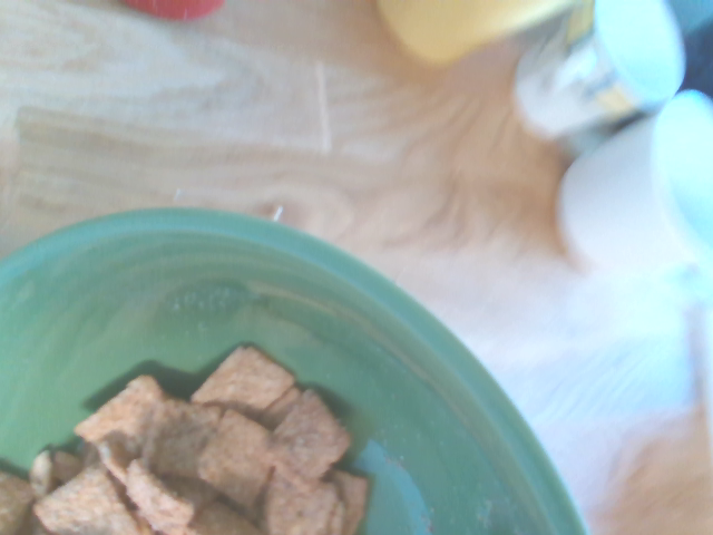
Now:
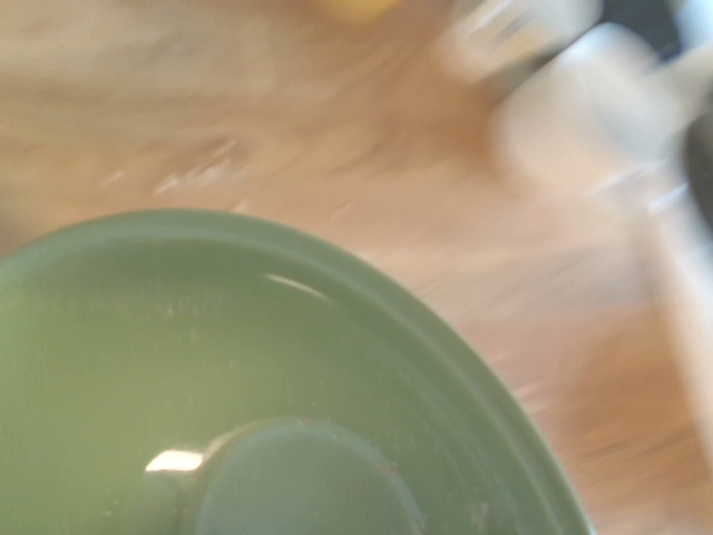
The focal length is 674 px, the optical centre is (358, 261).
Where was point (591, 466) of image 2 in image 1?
out of view
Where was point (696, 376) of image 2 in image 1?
out of view
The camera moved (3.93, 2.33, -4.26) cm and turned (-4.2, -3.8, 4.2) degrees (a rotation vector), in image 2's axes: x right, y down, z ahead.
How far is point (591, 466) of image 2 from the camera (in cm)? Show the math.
Same point in image 1: out of view, so can't triangulate
Estimated depth ~ 44.2 cm
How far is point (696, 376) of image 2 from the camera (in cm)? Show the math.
Same point in image 1: out of view, so can't triangulate
Estimated depth ~ 51.2 cm
